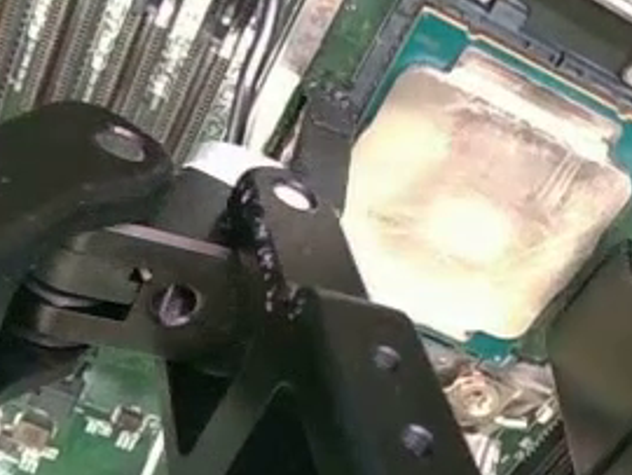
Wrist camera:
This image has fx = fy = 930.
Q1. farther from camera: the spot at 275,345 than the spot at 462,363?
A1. Nope

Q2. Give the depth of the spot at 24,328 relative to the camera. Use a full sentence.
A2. Along the camera's viewing axis, the spot at 24,328 is 9.9cm out.

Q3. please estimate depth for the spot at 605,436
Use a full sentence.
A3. The distance between the lens and the spot at 605,436 is 12.5cm.

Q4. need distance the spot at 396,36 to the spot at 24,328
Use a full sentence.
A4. Measured point to point, the spot at 396,36 and the spot at 24,328 are 7.1cm apart.

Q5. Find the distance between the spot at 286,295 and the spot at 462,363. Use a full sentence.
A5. The distance of the spot at 286,295 from the spot at 462,363 is about 8.1cm.

